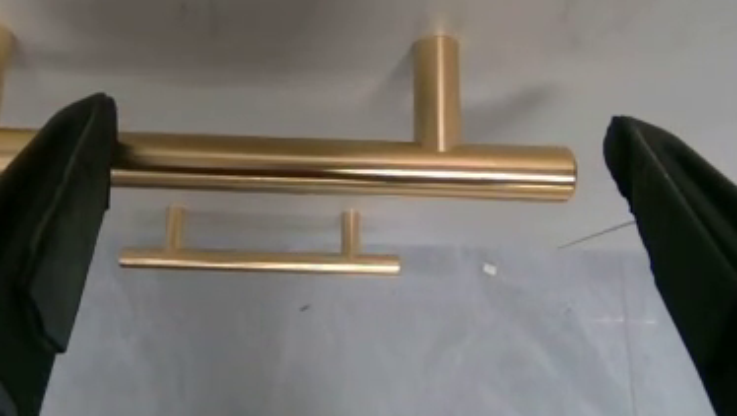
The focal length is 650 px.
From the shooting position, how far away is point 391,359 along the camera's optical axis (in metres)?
0.518

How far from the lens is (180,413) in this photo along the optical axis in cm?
49.1

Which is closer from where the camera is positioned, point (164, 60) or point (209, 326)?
point (164, 60)

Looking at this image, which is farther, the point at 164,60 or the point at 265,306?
the point at 265,306

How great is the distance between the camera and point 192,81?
0.512 ft

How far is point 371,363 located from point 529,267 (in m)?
0.149

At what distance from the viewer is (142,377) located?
0.493m

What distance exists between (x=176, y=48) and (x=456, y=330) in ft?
1.391

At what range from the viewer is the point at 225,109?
0.562 feet

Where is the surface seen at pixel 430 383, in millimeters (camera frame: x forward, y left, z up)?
(518, -46, -134)

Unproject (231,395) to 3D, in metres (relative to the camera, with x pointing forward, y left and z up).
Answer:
(0.498, 0.104, -0.141)

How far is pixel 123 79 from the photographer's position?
154 mm

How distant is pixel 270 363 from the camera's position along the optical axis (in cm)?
50.7

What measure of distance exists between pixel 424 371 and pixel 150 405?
0.686ft

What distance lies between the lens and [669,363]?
548 mm

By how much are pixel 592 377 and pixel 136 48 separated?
19.17 inches

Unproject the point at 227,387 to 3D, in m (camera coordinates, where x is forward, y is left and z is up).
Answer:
(0.499, 0.108, -0.135)

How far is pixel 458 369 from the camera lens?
20.58 inches

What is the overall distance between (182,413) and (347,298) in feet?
0.495

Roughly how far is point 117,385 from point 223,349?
83 millimetres
